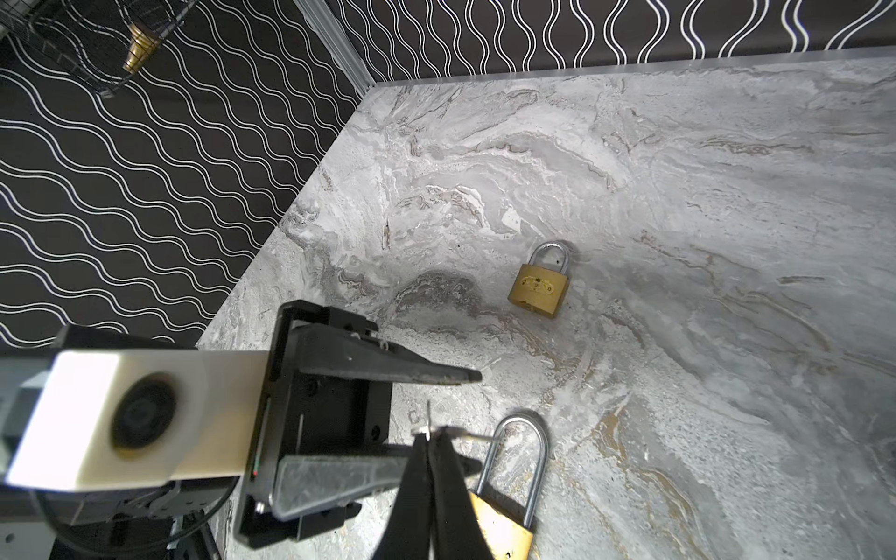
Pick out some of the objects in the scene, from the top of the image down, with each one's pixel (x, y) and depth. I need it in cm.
1. gold metal object: [143, 43]; 37.8 cm
2. brass padlock: [542, 290]; 30.2 cm
3. brass padlock: [506, 539]; 23.6 cm
4. gold metal object: [506, 539]; 23.6 cm

